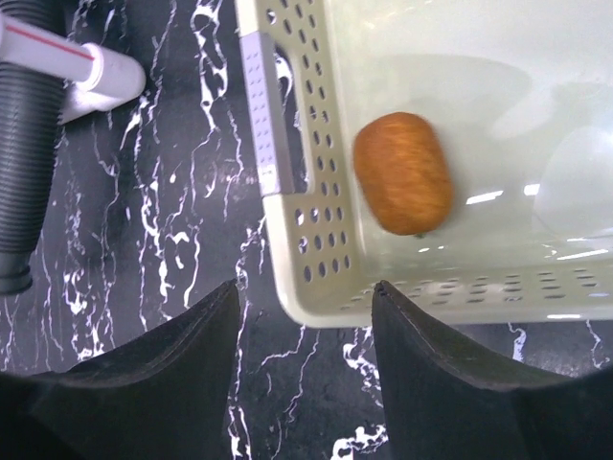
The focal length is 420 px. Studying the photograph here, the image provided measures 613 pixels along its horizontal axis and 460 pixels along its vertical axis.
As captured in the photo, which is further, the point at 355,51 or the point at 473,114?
the point at 355,51

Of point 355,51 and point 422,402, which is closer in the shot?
point 422,402

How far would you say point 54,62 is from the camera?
275 millimetres

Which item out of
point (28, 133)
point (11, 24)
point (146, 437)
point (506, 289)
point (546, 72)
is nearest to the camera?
point (146, 437)

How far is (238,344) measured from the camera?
1.042 ft

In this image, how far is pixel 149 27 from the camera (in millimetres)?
340

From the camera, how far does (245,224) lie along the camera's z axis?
1.012ft

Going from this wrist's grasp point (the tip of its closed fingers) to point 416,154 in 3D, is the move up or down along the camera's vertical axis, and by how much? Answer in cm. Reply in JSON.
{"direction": "up", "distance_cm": 6.0}

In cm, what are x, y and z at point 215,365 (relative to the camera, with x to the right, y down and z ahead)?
(-2.4, 3.6, 10.9)

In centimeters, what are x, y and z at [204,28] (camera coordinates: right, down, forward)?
(-7.7, -15.3, 31.6)

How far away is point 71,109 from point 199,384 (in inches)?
13.28

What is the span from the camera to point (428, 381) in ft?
0.252

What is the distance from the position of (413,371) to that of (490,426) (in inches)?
1.44

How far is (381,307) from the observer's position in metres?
0.126

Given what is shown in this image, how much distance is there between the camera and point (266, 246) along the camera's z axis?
0.989 ft

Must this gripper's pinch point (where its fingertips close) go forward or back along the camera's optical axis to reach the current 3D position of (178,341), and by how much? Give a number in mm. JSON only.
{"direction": "back", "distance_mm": 60}

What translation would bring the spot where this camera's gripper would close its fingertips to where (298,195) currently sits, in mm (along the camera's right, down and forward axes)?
(-4, -38, 64)

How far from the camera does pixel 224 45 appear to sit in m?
0.308

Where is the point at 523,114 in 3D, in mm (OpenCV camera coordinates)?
(117, -62, 222)

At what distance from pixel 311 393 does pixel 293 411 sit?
2.2cm

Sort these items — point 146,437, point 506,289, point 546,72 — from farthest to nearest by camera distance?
1. point 546,72
2. point 506,289
3. point 146,437

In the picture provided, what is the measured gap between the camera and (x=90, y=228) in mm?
385

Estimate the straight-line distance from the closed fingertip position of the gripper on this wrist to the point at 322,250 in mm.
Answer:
77

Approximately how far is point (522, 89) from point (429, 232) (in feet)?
0.302

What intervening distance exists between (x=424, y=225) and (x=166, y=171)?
0.715 ft

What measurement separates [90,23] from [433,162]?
13.21 inches

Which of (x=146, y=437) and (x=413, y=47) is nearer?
(x=146, y=437)
